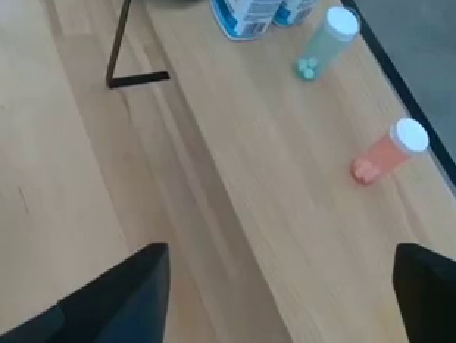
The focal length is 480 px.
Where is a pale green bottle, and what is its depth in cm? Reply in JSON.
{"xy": [327, 40], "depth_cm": 35.8}
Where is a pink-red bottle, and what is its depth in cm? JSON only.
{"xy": [390, 152], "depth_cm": 33.6}
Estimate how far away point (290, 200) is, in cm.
34.3
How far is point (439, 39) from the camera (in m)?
2.31
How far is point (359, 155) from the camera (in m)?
0.38
